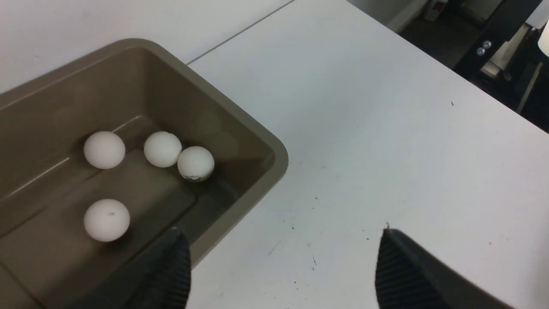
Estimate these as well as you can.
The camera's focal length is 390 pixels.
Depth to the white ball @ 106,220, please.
around 360 mm

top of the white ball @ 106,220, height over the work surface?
around 42 mm

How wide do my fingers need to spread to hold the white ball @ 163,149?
around 38 mm

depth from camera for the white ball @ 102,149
around 404 mm

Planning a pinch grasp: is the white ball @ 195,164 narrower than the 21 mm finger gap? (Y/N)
N

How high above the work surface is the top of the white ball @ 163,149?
around 38 mm

